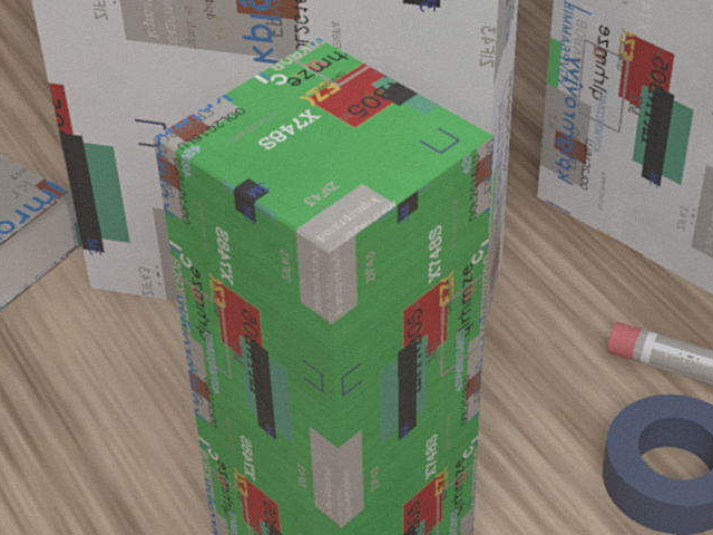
**Depth reading at the spot at pixel (673,214) (centimeters)?**
67.0

**For this image, determine the depth of the battery at (667,353). In centimeters, please.**
63.8

**The spot at pixel (351,67) or the spot at pixel (35,458): which one is farther away from the camera?**
spot at pixel (35,458)

**Given the spot at pixel (677,198) and the spot at pixel (686,497), return the one farther from the camera.**
spot at pixel (677,198)

**In the actual world, the battery at (667,353) is how far from the spot at pixel (677,198) (centimeters)?**
7.3

